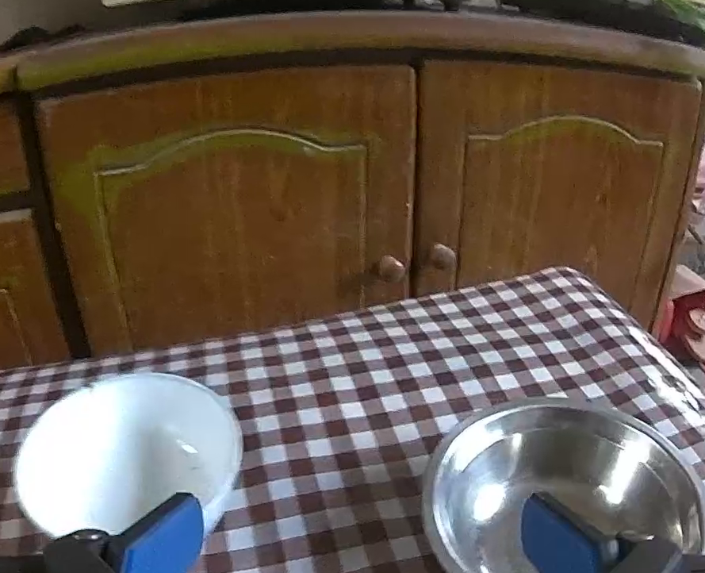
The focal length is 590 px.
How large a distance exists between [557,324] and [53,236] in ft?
1.67

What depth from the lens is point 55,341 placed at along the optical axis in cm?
61.4

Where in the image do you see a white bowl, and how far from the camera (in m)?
(129, 445), 0.339 m

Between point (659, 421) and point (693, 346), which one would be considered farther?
point (693, 346)

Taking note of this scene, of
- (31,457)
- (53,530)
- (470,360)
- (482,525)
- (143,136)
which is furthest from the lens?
(143,136)

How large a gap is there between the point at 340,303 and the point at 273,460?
0.978 feet

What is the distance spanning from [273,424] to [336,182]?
0.908 feet

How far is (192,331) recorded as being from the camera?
63.0 cm

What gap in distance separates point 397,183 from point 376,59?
130mm

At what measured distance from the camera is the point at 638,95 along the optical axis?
59.9 centimetres

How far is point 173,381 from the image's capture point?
341 mm

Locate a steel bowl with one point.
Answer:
[565,485]

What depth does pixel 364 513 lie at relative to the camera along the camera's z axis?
334 millimetres

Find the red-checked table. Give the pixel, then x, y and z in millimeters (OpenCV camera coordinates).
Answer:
(367, 350), at (12, 51, 475)

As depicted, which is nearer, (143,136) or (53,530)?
(53,530)

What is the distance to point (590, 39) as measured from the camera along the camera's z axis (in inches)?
21.86

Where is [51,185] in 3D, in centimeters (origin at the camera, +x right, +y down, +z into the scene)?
(-29.5, -10.8, 52.8)

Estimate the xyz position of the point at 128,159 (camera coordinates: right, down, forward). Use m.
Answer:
(-0.213, -0.126, 0.534)

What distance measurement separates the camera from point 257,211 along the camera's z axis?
586 mm

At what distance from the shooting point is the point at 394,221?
0.62m
